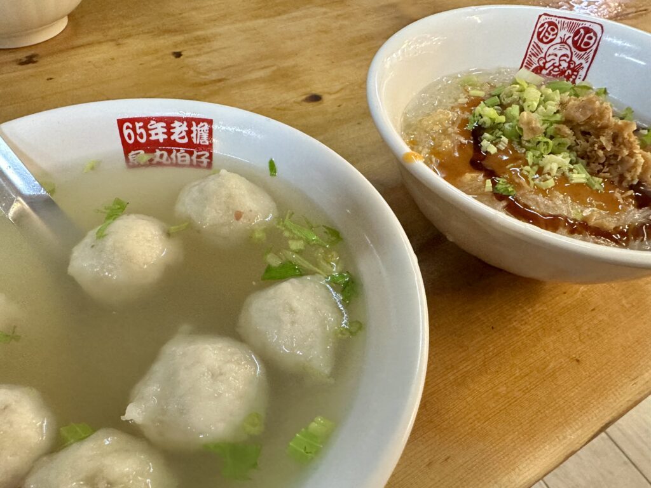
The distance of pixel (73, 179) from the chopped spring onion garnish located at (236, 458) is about 114 mm.
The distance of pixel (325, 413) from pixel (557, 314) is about 90 mm.
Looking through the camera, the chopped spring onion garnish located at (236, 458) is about 188 mm away.
